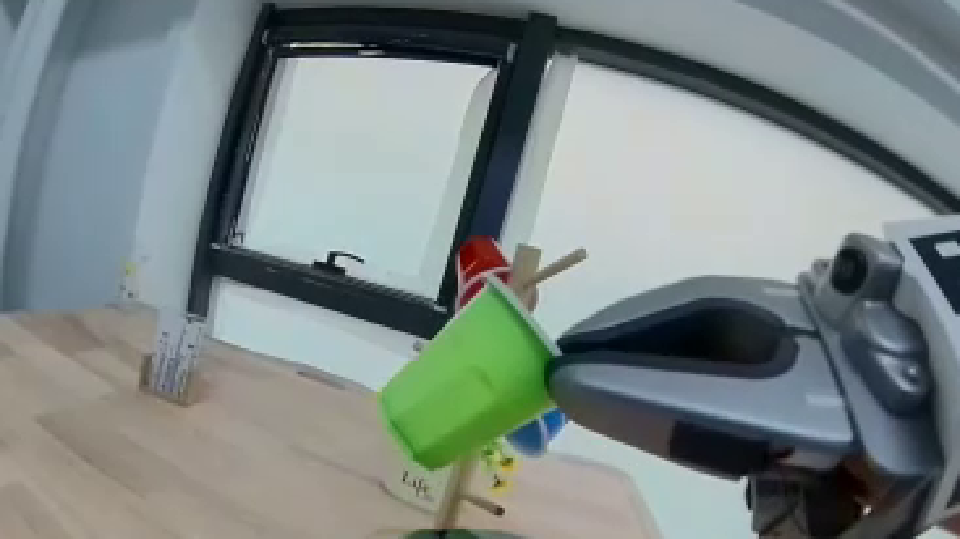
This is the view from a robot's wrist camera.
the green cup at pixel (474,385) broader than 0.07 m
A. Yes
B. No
B
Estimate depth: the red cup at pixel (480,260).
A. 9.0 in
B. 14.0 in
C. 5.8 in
B
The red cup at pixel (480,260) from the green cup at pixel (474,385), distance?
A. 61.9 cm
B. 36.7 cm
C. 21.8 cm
C
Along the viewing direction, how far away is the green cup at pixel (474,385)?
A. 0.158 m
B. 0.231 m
A
